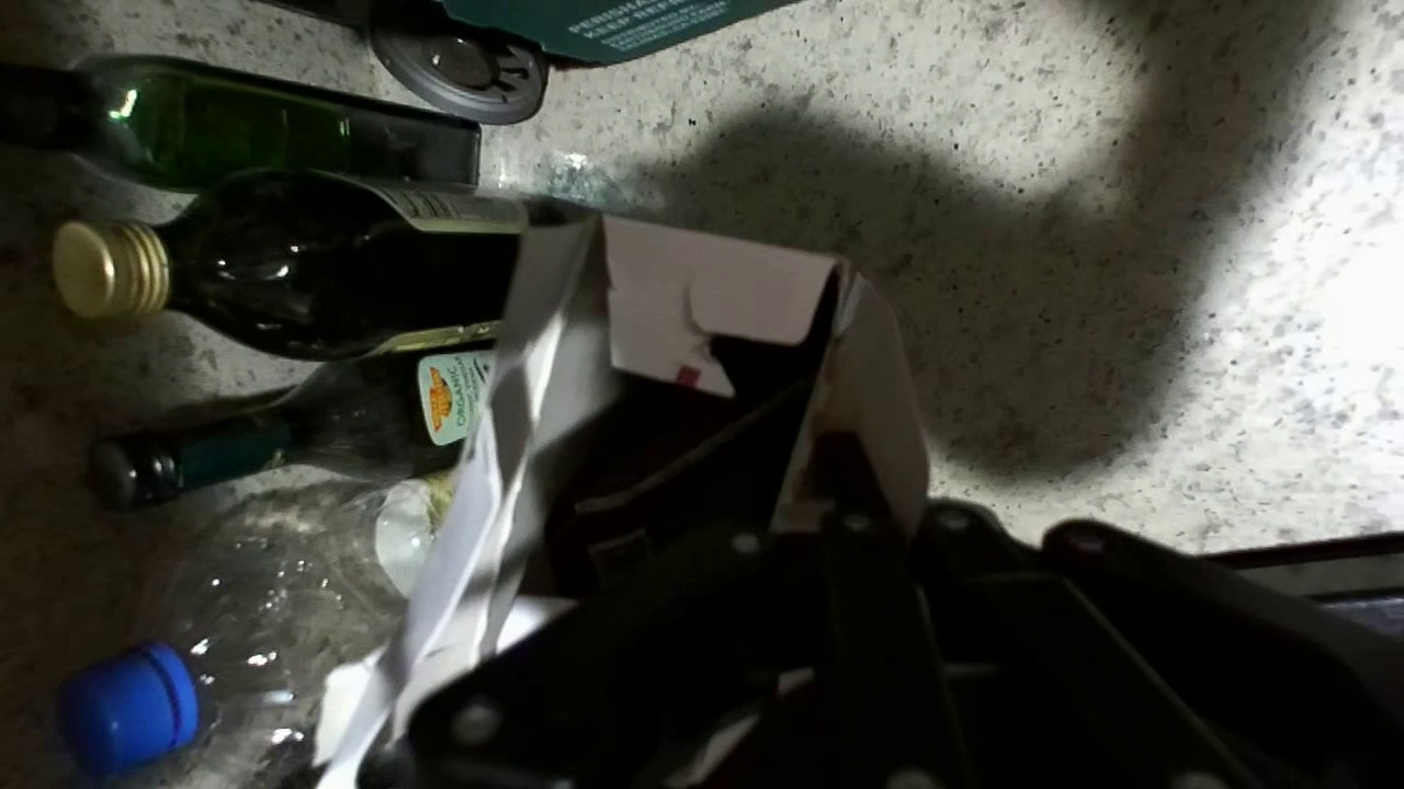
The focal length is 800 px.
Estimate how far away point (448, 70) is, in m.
0.461
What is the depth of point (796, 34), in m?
0.411
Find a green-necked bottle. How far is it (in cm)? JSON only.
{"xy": [178, 122], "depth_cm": 34.7}
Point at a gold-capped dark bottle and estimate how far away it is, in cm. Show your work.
Location: (329, 266)
Edges: (298, 358), (313, 173)
Size in pixels = √((313 - 298)² + (358 - 173)²) = 186 px
True size ≈ 8.0 cm
Depth = focal length · true size / size in pixels = 800 · 8.0 / 186 = 34.4 cm
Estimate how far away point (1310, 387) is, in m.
0.343
